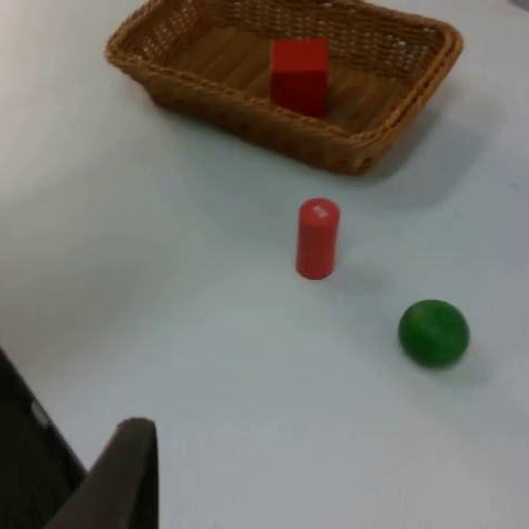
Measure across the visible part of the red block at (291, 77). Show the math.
True size ≈ 4.8 cm
Edge pixels: (271, 77), (327, 77)
Size in the image = 327 - 271 = 56 px
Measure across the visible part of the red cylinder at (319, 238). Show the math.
True size ≈ 2.6 cm
Edge pixels: (298, 236), (335, 240)
Size in the image = √((335 - 298)² + (240 - 236)²) = 37 px
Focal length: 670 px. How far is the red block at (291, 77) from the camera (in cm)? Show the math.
Depth = focal length × true size / size in the image = 670 × 4.8 / 56 = 57.4 cm
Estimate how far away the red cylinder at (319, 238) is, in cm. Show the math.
Depth = focal length × true size / size in the image = 670 × 2.6 / 37 = 47.1 cm
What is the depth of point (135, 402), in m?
0.45
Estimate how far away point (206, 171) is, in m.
0.60
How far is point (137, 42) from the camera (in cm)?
67.2
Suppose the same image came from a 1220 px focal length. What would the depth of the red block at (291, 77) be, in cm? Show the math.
Depth = focal length × true size / size in the image = 1220 × 4.8 / 56 = 104.6 cm
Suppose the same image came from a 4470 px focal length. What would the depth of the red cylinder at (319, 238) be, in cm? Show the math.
Depth = focal length × true size / size in the image = 4470 × 2.6 / 37 = 314.1 cm
